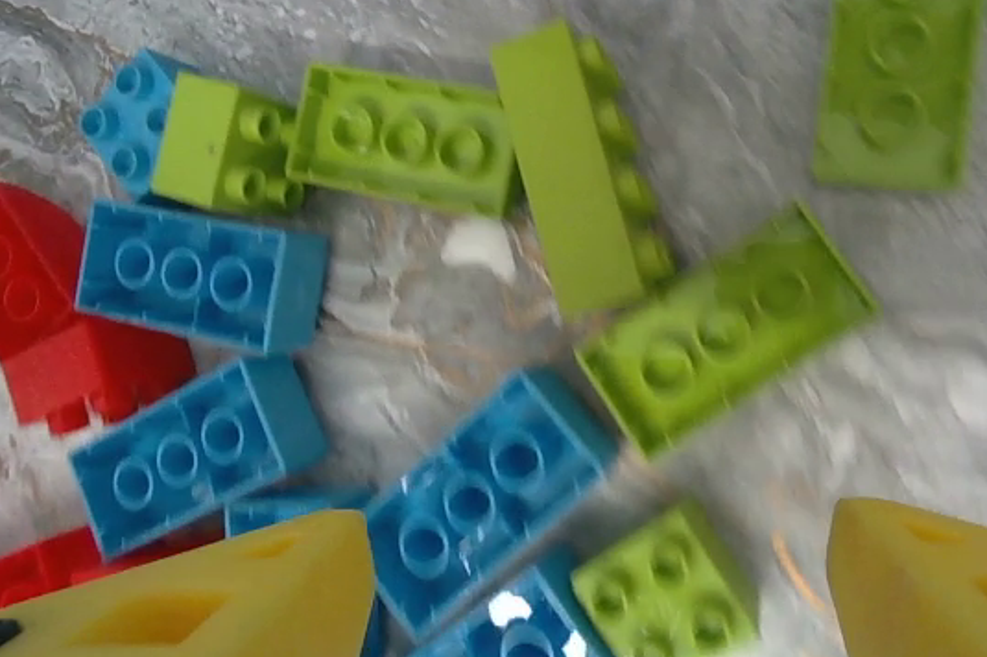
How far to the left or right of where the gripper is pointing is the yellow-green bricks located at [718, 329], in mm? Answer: right by 29mm
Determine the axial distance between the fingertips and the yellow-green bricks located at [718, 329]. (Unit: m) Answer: 0.08m
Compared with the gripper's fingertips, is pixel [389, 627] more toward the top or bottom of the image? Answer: bottom
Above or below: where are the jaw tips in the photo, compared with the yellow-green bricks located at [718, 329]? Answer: below
